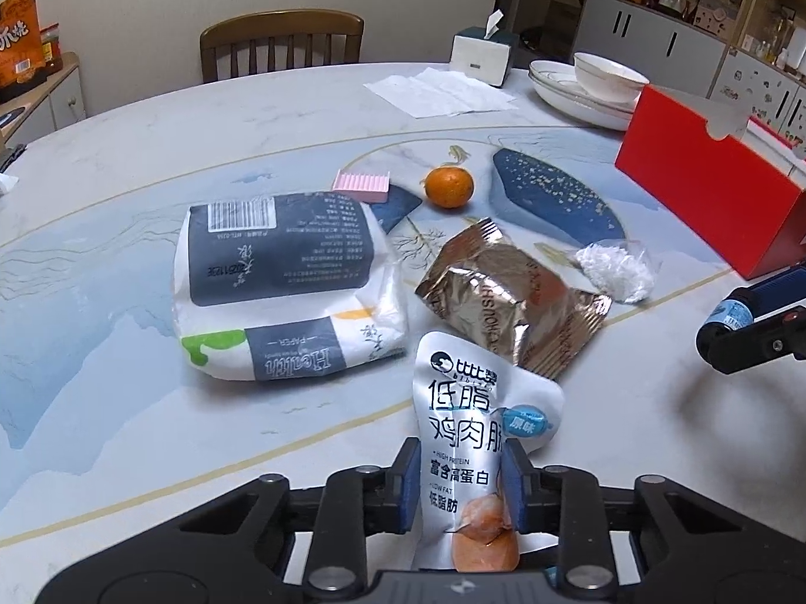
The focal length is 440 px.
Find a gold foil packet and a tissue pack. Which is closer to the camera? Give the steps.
Gold foil packet: pixel (513, 299), depth ≈ 21.6 cm
Tissue pack: pixel (278, 280), depth ≈ 19.4 cm
Compare the depths: 19.4 < 21.6
Closer: tissue pack
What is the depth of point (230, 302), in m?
0.18
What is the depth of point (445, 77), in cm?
56.4
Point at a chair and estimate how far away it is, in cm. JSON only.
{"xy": [282, 24], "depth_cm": 88.0}
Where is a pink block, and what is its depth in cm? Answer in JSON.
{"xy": [361, 185], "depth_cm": 33.1}
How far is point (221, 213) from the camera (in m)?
0.17
